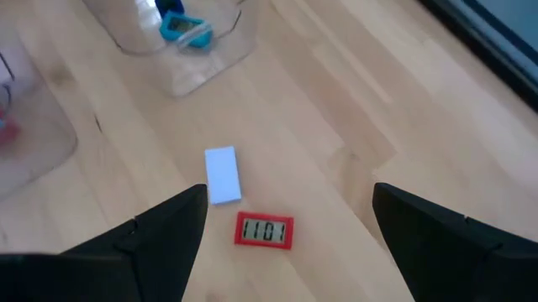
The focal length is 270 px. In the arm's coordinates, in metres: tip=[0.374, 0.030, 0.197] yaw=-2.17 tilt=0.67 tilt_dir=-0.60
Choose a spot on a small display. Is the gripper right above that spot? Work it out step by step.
Small display: at (264, 230)
Where the gripper would land: (276, 222)
Gap right in the image ≈ -0.013 m
Gap up in the image ≈ -0.009 m
Image right, in the arm's axes = (cos(yaw), sin(yaw)) = (cos(-2.17), sin(-2.17)) = (-0.564, -0.826)
Image up, in the arm's axes = (-sin(yaw), cos(yaw)) = (0.826, -0.564)
Move = gap right × image right + gap up × image up = -0.013 × (-0.564, -0.826) + (-0.009) × (0.826, -0.564) = (0.000, 0.016) m
New position = tip + move = (0.374, 0.030) + (0.000, 0.016) = (0.374, 0.046) m
Distance to move = √(0.000² + 0.016²) = 0.016 m
Lined up (within 0.02 m)? 0.016 < 0.02, so yes
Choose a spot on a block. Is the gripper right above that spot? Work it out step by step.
Block: at (221, 164)
Where the gripper would land: (276, 222)
Gap right in the image ≈ -0.064 m
Gap up in the image ≈ 0.063 m
Image right, in the arm's axes = (cos(yaw), sin(yaw)) = (cos(-2.17), sin(-2.17)) = (-0.564, -0.826)
Image up, in the arm's axes = (-sin(yaw), cos(yaw)) = (0.826, -0.564)
Move = gap right × image right + gap up × image up = -0.064 × (-0.564, -0.826) + 0.063 × (0.826, -0.564) = (0.088, 0.017) m
New position = tip + move = (0.374, 0.030) + (0.088, 0.017) = (0.462, 0.047) m
Distance to move = √(0.088² + 0.017²) = 0.090 m
Lined up (within 0.02 m)? 0.090 ≥ 0.02, so no
